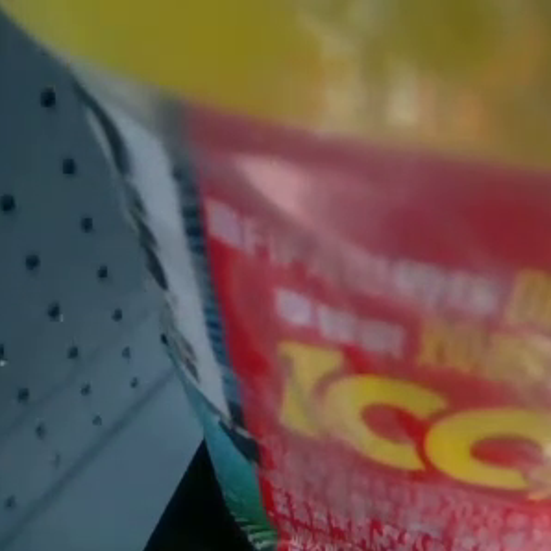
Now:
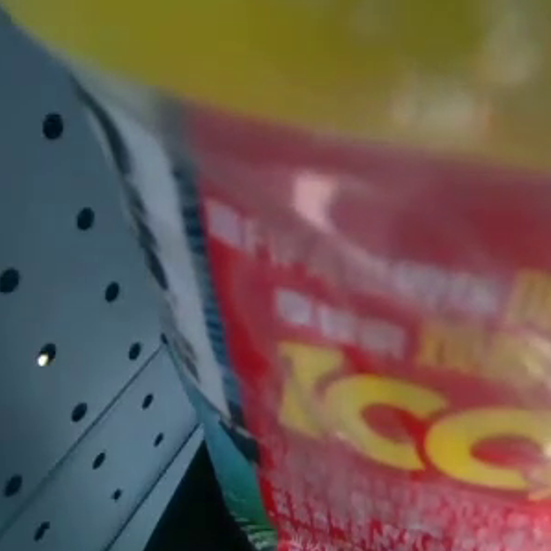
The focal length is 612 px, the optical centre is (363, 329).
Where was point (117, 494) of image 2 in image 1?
[137, 383]
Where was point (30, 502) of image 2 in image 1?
[82, 368]
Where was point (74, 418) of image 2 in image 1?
[115, 320]
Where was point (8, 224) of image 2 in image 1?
[92, 188]
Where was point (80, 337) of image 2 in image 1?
[125, 265]
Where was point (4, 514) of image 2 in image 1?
[66, 372]
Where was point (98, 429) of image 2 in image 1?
[130, 331]
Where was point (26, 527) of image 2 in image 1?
[78, 385]
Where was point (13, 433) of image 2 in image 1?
[78, 319]
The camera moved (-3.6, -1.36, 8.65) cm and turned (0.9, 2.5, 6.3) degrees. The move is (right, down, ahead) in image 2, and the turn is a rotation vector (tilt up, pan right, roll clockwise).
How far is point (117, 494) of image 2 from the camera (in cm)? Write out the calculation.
In image 1: (137, 383)
Lens distortion: small
With the camera's turn undone = (137, 383) rotated by (-0.9, -2.5, -6.3) degrees = (114, 420)
Parallax in y = 420 - 494 = -74 px
Pixels from centre = 420 - 329 = 91 px
Depth = (focal length * move down - pixels from centre * move ahead) / parallax = (612 * (-1.36) - 91 * 8.65) / (-74) = (-832.32 - 787.15) / (-74) = -1619.47 / (-74) = 21.9 cm
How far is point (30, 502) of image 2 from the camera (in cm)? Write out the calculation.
In image 1: (82, 368)
Lens distortion: small
With the camera's turn undone = (82, 368) rotated by (-0.9, -2.5, -6.3) degrees = (55, 411)
Parallax in y = 411 - 502 = -91 px
Pixels from centre = 411 - 329 = 82 px
Depth = (focal length * move down - pixels from centre * move ahead) / parallax = (612 * (-1.36) - 82 * 8.65) / (-91) = (-832.32 - 709.3) / (-91) = -1541.62 / (-91) = 16.9 cm
